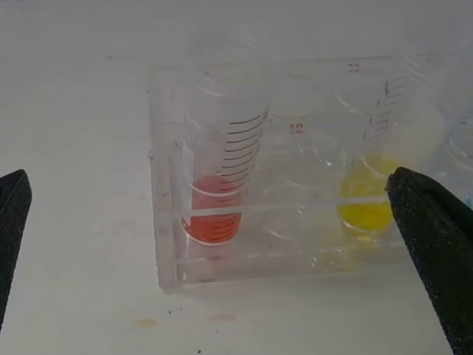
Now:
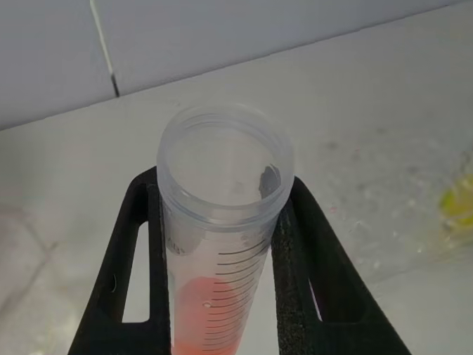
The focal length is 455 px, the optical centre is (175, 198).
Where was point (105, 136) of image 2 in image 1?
out of view
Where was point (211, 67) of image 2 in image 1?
out of view
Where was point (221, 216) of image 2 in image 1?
moved
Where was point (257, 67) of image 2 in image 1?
[192, 0]
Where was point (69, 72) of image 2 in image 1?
out of view
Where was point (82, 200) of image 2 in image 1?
out of view
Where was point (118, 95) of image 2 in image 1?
out of view
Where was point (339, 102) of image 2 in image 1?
[273, 58]
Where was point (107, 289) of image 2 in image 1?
on the gripper
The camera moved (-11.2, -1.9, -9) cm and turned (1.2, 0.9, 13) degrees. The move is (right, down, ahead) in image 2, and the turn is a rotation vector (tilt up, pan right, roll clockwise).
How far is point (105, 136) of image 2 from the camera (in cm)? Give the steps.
Match in image 1: out of view, so can't triangulate
Depth by eye: about 43.5 cm
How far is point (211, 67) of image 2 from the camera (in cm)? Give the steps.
Match in image 1: out of view, so can't triangulate
Depth by eye: about 47.2 cm
